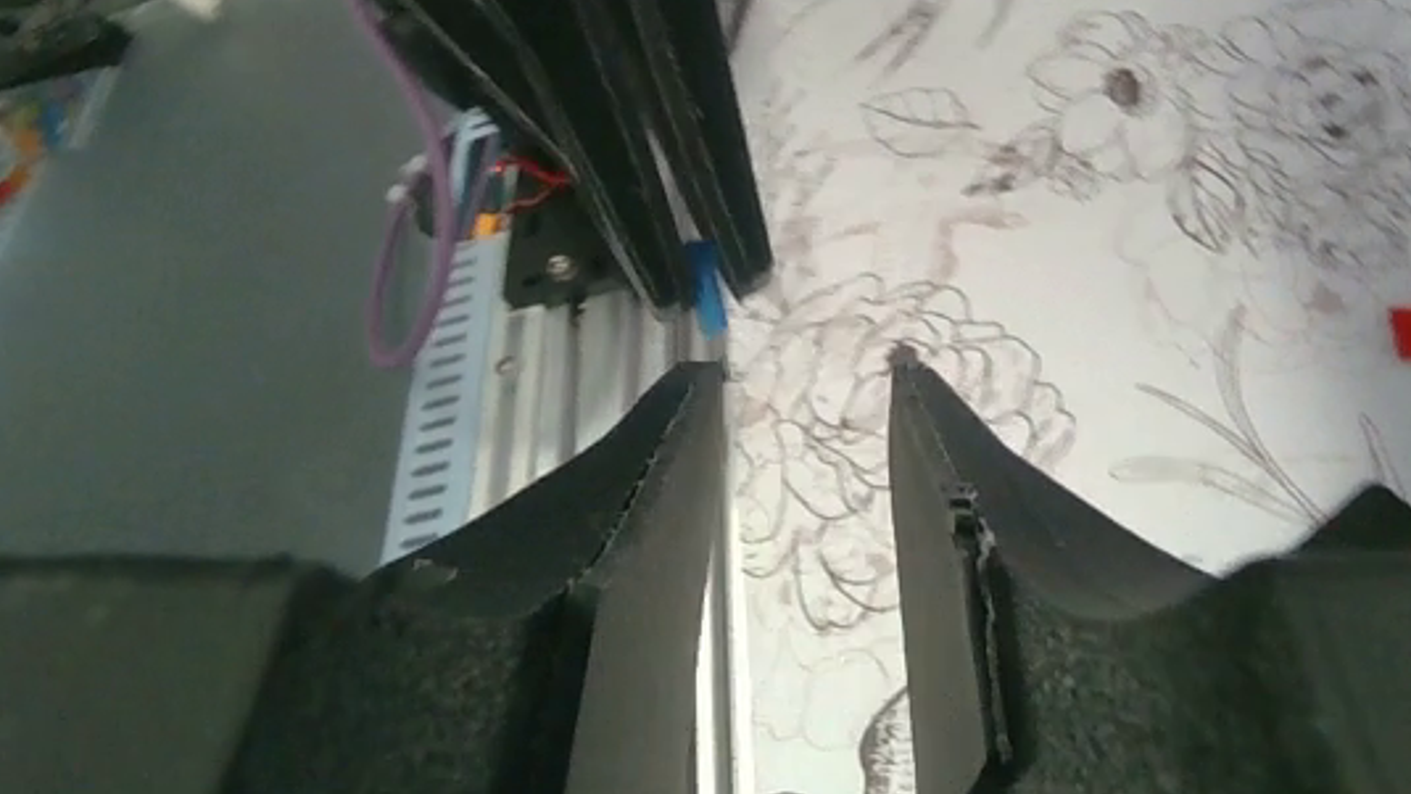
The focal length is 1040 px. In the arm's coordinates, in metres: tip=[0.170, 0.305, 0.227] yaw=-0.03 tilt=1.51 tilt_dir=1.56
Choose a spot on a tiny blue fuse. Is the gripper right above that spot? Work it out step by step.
Tiny blue fuse: pixel (705, 288)
Going straight down, the gripper lands at: (1018, 725)
Gap right in the picture ≈ -0.004 m
Gap up in the picture ≈ 0.005 m
Picture right, in the arm's axes = (cos(yaw), sin(yaw)) = (cos(-0.03), sin(-0.03)) = (1.000, -0.030)
Picture up, in the arm's axes = (-sin(yaw), cos(yaw)) = (0.030, 1.000)
Move = gap right * picture right + gap up * picture up = -0.004 * (1.000, -0.030) + 0.005 * (0.030, 1.000) = (-0.004, 0.005) m
Goal = tip + move = (0.170, 0.305) + (-0.004, 0.005) = (0.166, 0.310) m
Distance to move = sqrt((-0.004)^2 + 0.005^2) = 0.006 m
Lined up (within 0.02 m)? 0.006 < 0.02, so yes
